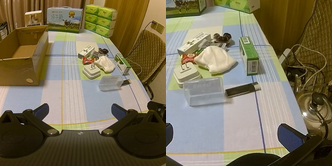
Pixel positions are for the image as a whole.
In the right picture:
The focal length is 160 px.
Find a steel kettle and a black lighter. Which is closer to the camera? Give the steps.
Steel kettle: at (316, 111), depth ≈ 47.8 cm
Black lighter: at (243, 89), depth ≈ 37.6 cm
Compare the depths: 37.6 < 47.8
Answer: black lighter
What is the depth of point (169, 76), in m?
0.444
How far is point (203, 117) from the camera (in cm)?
33.9
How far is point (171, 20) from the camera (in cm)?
74.7
